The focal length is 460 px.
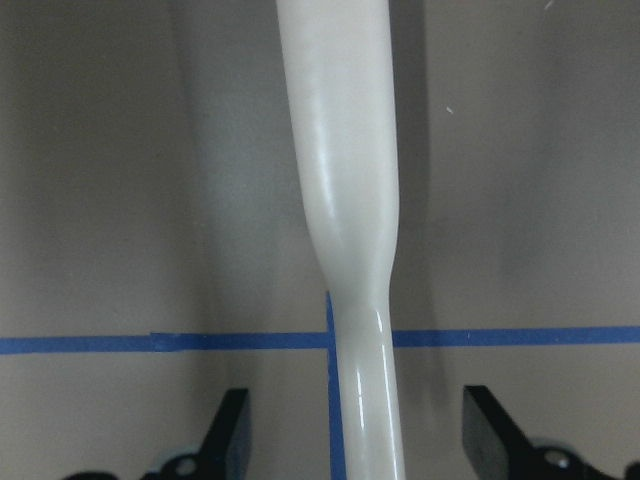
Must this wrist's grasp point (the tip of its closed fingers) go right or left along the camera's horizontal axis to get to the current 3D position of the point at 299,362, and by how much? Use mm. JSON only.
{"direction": "left", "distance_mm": 24}

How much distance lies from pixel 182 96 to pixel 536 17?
16.7 centimetres

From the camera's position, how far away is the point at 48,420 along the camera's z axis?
0.897 ft

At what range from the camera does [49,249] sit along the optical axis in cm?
24.5

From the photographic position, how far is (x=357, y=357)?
185 mm

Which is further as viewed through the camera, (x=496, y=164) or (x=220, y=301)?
(x=220, y=301)

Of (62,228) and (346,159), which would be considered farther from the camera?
(62,228)

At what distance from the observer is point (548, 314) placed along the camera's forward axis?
0.810 ft

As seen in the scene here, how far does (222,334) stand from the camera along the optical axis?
0.836 ft

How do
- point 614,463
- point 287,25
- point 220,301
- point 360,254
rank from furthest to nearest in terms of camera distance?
1. point 614,463
2. point 220,301
3. point 360,254
4. point 287,25

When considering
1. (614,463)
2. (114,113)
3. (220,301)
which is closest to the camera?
(114,113)

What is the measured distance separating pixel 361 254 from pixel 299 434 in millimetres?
142

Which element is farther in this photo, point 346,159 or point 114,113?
point 114,113

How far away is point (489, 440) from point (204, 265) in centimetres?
16.4

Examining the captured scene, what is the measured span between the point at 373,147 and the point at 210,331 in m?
0.14

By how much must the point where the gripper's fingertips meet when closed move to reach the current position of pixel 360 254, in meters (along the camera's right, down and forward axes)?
(0.003, -0.053, 0.021)

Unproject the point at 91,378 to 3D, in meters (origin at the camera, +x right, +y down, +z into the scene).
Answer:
(-0.131, 0.078, 0.265)

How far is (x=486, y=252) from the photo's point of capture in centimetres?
23.9

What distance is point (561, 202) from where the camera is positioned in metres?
0.23

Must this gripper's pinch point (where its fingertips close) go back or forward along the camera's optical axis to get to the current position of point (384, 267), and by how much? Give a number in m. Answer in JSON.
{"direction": "forward", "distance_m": 0.025}

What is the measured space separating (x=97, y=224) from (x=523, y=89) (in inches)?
8.69

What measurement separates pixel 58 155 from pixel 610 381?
0.32 metres

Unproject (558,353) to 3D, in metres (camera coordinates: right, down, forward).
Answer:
(0.129, 0.061, 0.253)

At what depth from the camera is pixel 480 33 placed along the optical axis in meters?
0.21

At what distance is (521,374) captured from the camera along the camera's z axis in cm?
25.6

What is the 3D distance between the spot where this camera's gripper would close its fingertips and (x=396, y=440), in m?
0.04

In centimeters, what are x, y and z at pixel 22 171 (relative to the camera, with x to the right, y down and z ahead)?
(-15.1, -3.5, 23.4)
